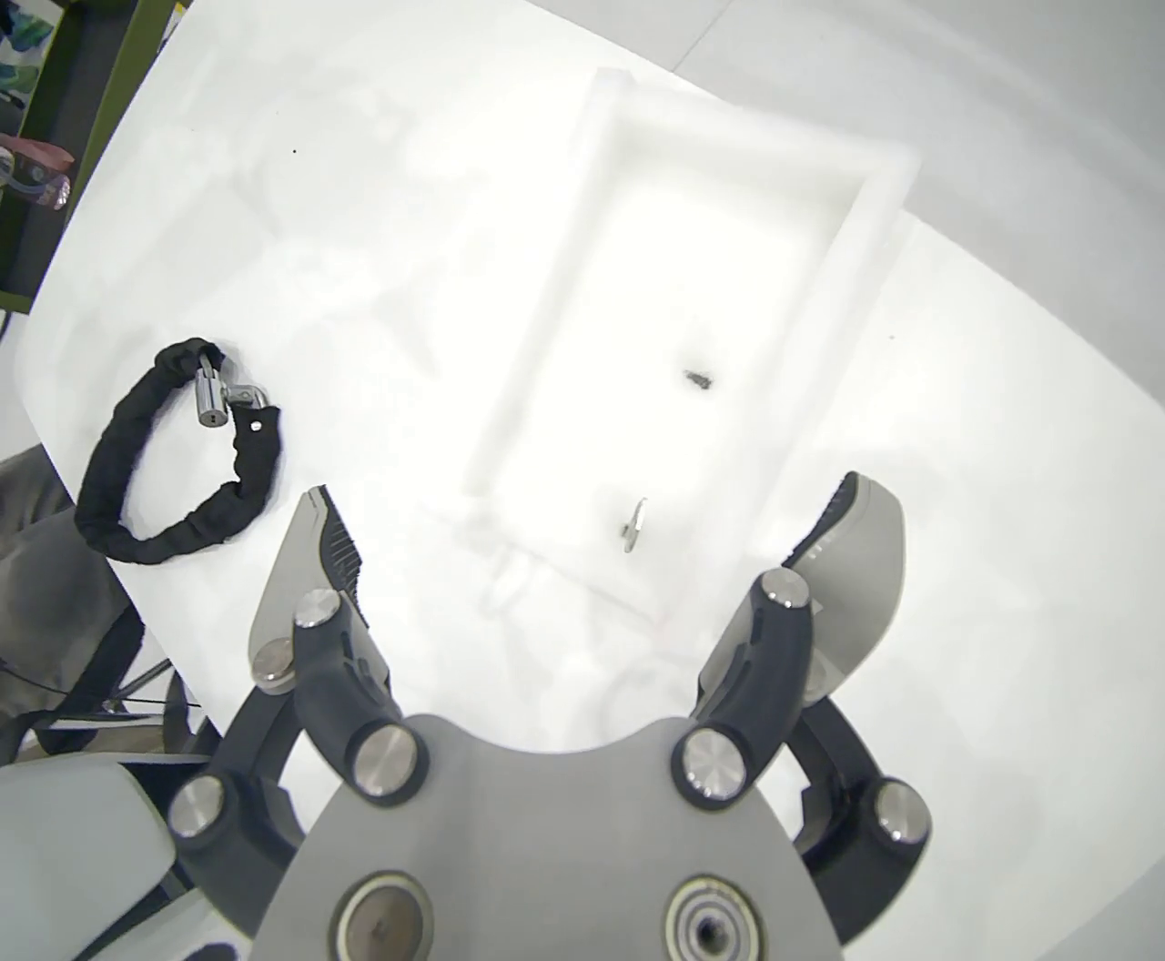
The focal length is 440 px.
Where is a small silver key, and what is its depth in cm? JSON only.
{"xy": [636, 524], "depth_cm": 24.0}
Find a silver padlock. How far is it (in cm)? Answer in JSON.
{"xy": [212, 401], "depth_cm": 30.5}
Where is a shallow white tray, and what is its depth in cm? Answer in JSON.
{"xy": [874, 193], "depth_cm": 18.3}
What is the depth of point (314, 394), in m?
0.33
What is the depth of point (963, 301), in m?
0.21
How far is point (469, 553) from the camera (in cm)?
28.7
